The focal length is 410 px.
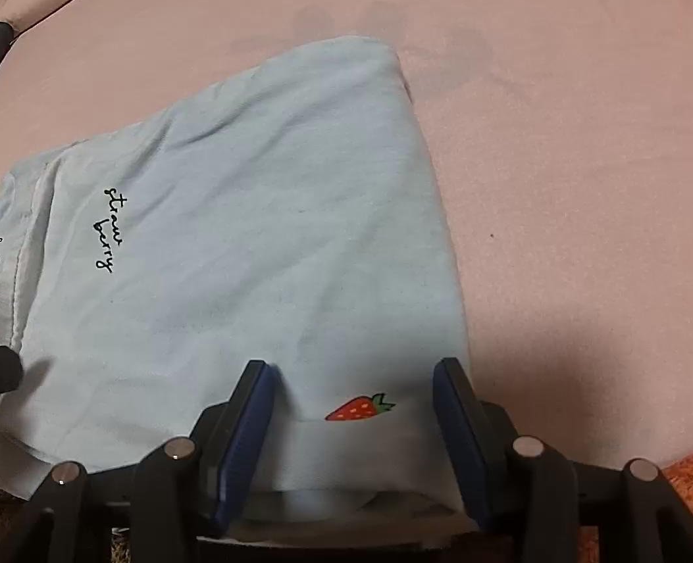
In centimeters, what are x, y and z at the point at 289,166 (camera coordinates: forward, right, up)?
(15.7, -2.3, 4.6)

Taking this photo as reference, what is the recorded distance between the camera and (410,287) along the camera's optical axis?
0.447ft

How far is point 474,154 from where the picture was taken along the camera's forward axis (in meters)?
0.151

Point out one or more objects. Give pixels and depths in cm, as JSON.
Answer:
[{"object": "pants", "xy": [258, 232], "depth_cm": 15.0}]

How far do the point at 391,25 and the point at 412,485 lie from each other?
0.225 metres

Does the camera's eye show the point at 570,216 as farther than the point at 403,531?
Yes

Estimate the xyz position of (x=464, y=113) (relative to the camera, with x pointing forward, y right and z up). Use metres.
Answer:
(0.158, 0.050, 0.072)

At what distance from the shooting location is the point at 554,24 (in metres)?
0.174

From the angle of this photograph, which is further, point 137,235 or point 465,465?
point 137,235

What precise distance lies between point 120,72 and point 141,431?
0.907 feet

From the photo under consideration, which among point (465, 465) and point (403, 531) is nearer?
point (465, 465)

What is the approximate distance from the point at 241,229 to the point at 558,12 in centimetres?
22.0

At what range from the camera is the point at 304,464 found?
11.8 cm

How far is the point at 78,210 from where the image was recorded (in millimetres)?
173

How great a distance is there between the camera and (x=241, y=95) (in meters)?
0.170

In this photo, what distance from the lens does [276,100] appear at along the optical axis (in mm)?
167

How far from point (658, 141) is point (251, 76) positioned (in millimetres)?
195

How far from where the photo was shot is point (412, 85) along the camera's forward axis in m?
0.171
